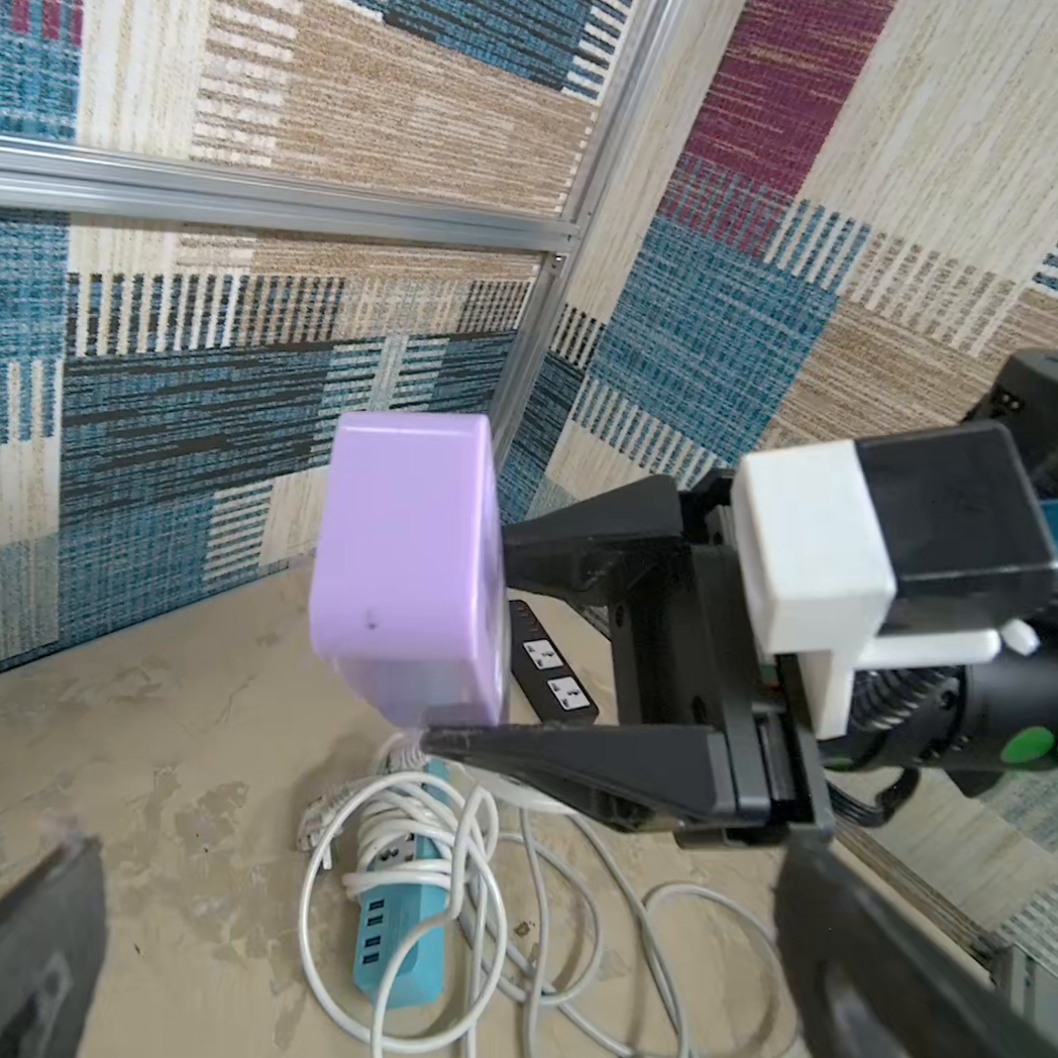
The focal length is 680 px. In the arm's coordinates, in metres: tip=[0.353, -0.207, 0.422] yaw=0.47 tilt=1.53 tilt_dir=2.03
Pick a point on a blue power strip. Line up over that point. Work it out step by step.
Blue power strip: pixel (398, 906)
Going straight down, the gripper lands: below the picture
Error right in the picture ≈ 0.072 m
Error up in the picture ≈ 0.210 m
Picture right, in the arm's axes = (cos(yaw), sin(yaw)) = (cos(0.47), sin(0.47)) = (0.892, 0.453)
Picture up, in the arm's axes = (-sin(yaw), cos(yaw)) = (-0.453, 0.892)
Move = error right × picture right + error up × picture up = 0.072 × (0.892, 0.453) + 0.210 × (-0.453, 0.892) = (-0.031, 0.220) m
Goal = tip + move = (0.353, -0.207) + (-0.031, 0.220) = (0.322, 0.013) m
Length of the move = √((-0.031)² + 0.220²) = 0.222 m
Lined up before moving (within 0.02 m)? 0.222 ≥ 0.02, so no
